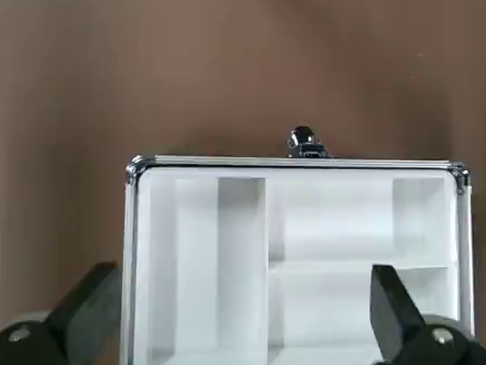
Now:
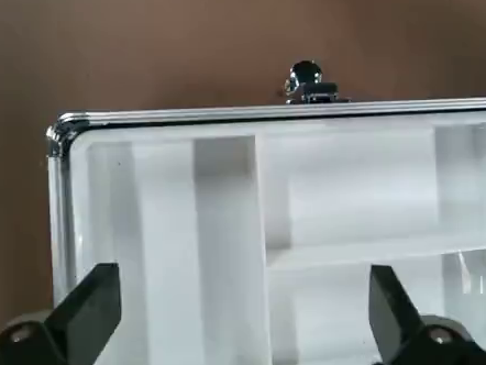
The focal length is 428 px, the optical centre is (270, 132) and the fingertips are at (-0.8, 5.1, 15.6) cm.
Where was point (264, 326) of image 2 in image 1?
[264, 318]
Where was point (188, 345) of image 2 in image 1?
[204, 329]
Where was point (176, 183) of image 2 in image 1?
[204, 207]
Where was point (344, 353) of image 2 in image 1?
[318, 342]
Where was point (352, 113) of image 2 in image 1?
[336, 166]
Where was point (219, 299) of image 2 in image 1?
[229, 295]
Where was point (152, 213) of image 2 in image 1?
[186, 228]
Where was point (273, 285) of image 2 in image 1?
[271, 286]
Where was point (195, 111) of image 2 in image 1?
[228, 158]
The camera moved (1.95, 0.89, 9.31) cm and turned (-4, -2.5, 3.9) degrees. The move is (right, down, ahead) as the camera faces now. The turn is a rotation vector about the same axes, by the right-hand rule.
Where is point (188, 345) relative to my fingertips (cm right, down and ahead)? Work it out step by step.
In image 1: (204, 329)
Lens distortion: small
Corrected for the turn = (204, 329) rotated by (4, 2.5, -3.9) degrees = (237, 296)
Disparity in x = 237 − 188 = 49 px
Pixels from centre = 237 − 270 = -33 px
Depth = (focal length × move right − pixels from centre × move ahead) ÷ disparity = (428 × 1.95 − (-33) × 9.31) ÷ 49 = (834.6 − (-307.23)) ÷ 49 = 1141.83 ÷ 49 = 23.3 cm
Right of the camera = (x − centre x) × depth ÷ focal length = (188 − 270) × 23.3 ÷ 428 = -4.5 cm
Down from the camera = (y − centre y) × depth ÷ focal length = (345 − 132) × 23.3 ÷ 428 = 11.6 cm
From the fingertips = (right, down, depth) − fingertips = (-4.5, 11.6, 23.3) − (-0.8, 5.1, 15.6) = (-3.7, 6.5, 7.7) cm
Is that point where the fingertips would close? no
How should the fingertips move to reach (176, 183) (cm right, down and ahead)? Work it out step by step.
In image 1: (204, 207)
Lens distortion: small
Corrected for the turn = (204, 207) rotated by (4, 2.5, -3.9) degrees = (228, 180)
Disparity in x = 228 − 176 = 52 px
Pixels from centre = 228 − 270 = -42 px
Depth = (focal length × move right − pixels from centre × move ahead) ÷ disparity = (428 × 1.95 − (-42) × 9.31) ÷ 52 = (834.6 − (-391.02)) ÷ 52 = 1225.62 ÷ 52 = 23.6 cm
Right of the camera = (x − centre x) × depth ÷ focal length = (176 − 270) × 23.6 ÷ 428 = -5.2 cm
Down from the camera = (y − centre y) × depth ÷ focal length = (183 − 132) × 23.6 ÷ 428 = 2.8 cm
From the fingertips = (right, down, depth) − fingertips = (-5.2, 2.8, 23.6) − (-0.8, 5.1, 15.6) = (-4.4, -2.3, 8.0) cm
Is that point where the fingertips would close? no
